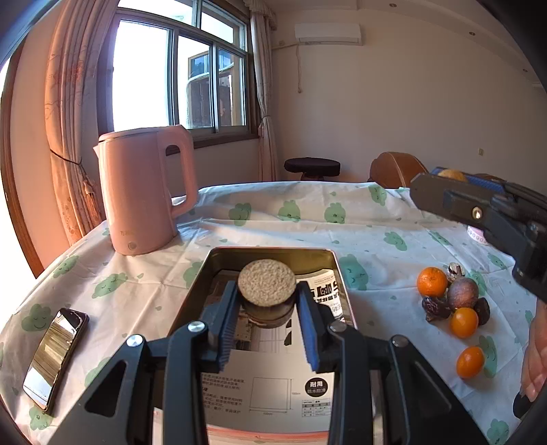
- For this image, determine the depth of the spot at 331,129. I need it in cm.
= 217.5
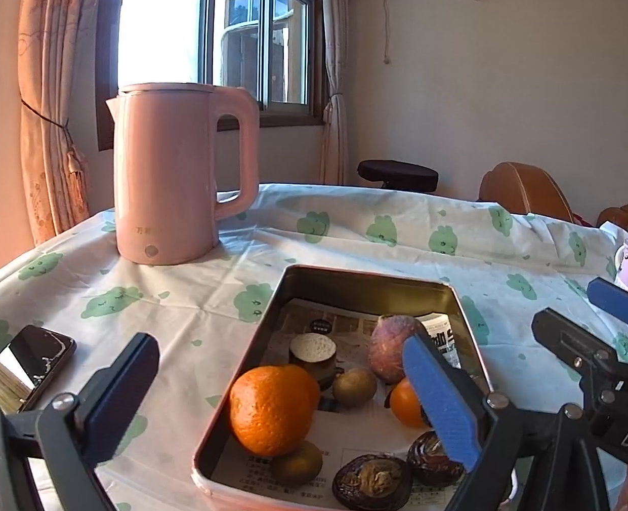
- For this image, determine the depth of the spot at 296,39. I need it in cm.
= 190.9
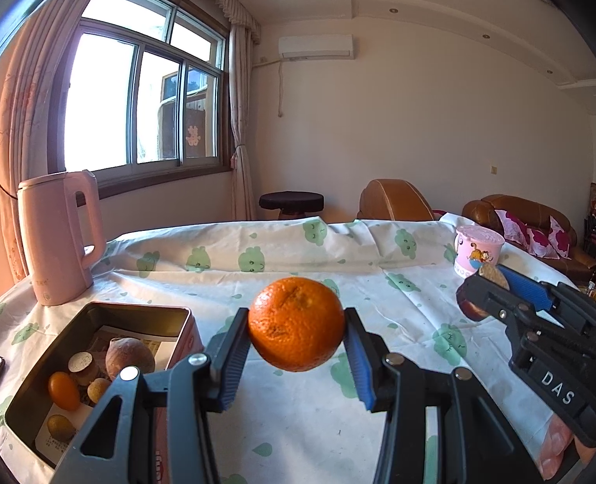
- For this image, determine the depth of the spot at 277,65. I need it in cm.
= 211.9
